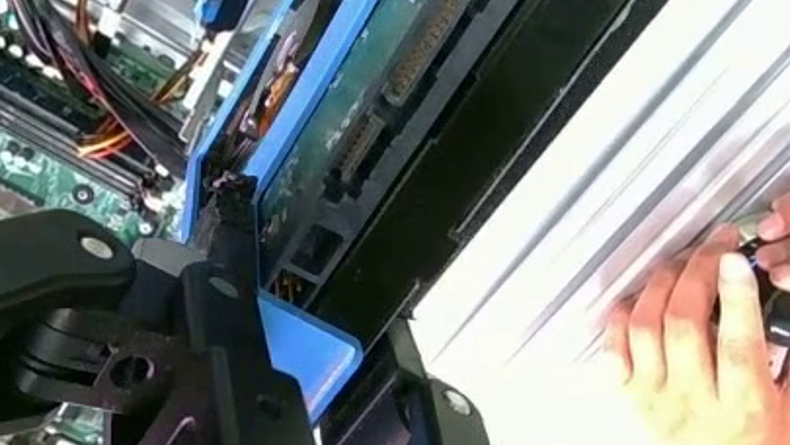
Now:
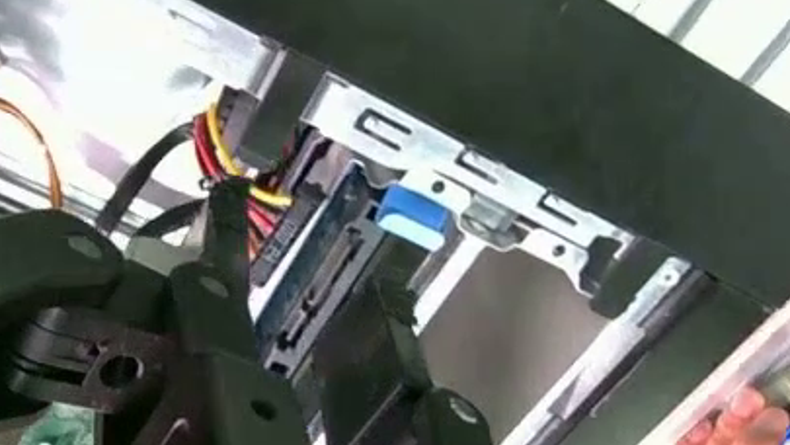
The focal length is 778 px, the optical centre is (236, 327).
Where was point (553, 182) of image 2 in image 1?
out of view
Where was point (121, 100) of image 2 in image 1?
out of view
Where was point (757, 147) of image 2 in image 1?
out of view
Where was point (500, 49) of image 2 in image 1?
out of view
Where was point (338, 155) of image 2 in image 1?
out of view
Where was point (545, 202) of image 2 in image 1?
out of view
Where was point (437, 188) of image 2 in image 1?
out of view
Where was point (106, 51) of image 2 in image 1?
out of view
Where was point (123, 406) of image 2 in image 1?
on the gripper
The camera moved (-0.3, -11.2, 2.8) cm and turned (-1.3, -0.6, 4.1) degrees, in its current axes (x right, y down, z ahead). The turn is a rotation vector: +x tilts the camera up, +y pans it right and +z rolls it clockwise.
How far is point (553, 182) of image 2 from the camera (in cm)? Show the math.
Match in image 1: out of view, so can't triangulate
Depth ≈ 16.6 cm
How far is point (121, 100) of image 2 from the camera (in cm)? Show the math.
Match in image 1: out of view, so can't triangulate
Depth ≈ 33.3 cm
